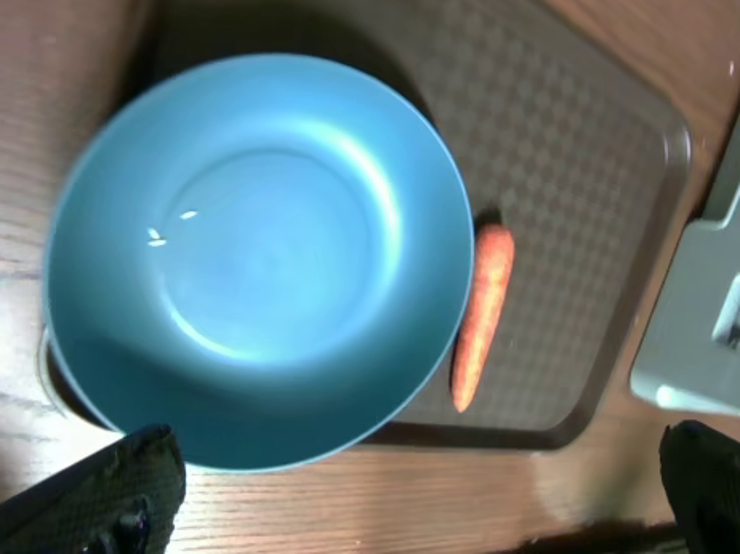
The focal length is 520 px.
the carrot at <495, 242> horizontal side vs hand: Right.
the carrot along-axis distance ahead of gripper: 9.3 inches.
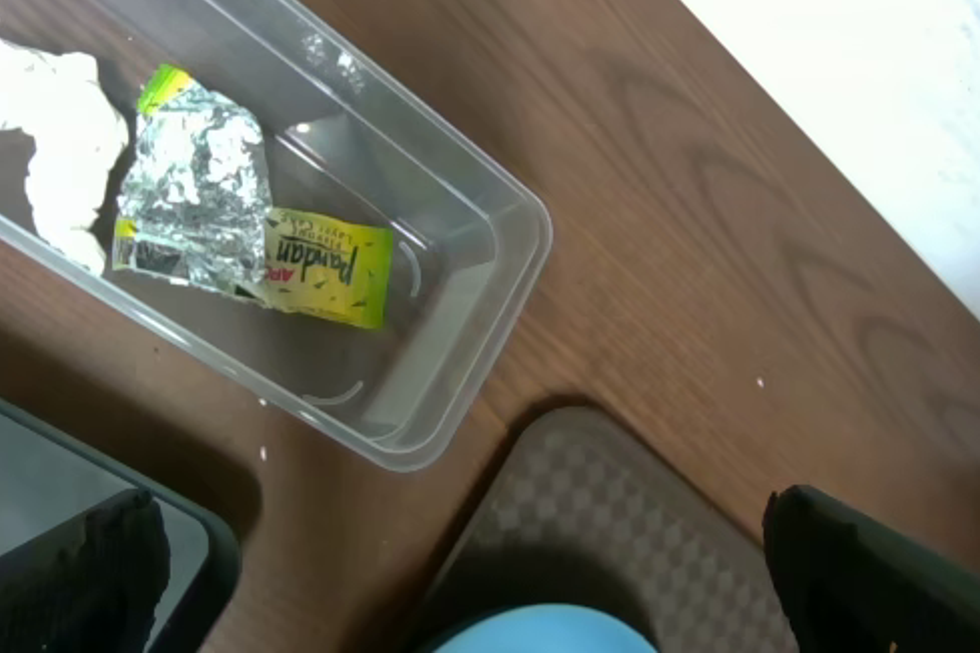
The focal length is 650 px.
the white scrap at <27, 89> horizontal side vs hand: Left.
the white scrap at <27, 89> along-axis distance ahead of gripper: 8.3 inches.
